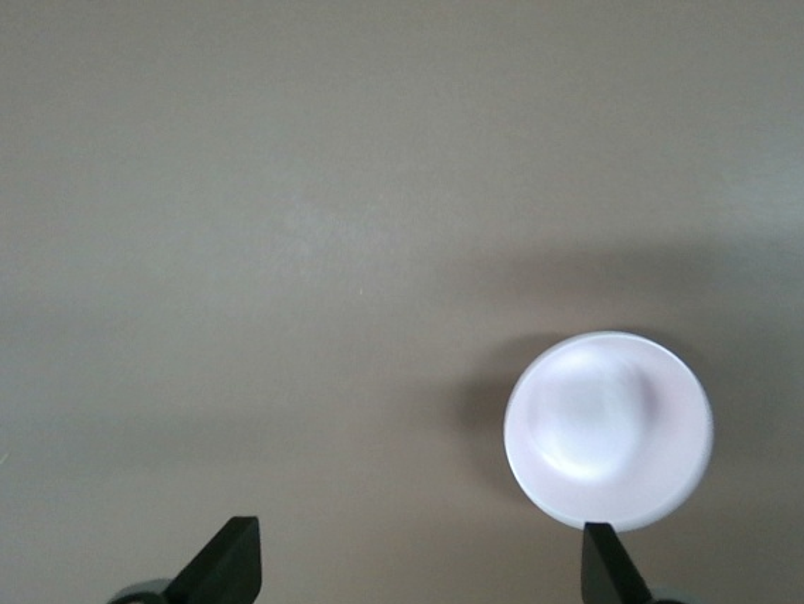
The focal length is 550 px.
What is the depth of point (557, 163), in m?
0.339
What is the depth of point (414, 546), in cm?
37.8
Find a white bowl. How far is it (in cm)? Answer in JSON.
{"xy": [608, 416], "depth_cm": 35.4}
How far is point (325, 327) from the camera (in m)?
0.360
